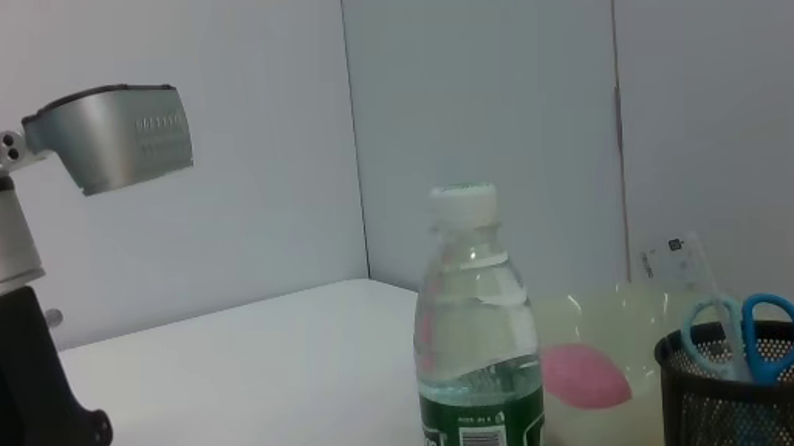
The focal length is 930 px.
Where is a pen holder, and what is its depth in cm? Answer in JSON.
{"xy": [757, 445], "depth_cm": 37.3}
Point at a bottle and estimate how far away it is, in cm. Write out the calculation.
Location: (480, 383)
Edge pixels: (417, 376), (538, 365)
Size in the image = √((538 - 417)² + (376 - 365)²) = 121 px
True size ≈ 5.7 cm
Depth = focal length · true size / size in the image = 930 · 5.7 / 121 = 43.8 cm
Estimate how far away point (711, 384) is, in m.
0.38
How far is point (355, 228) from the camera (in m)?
1.02
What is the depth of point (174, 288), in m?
0.92
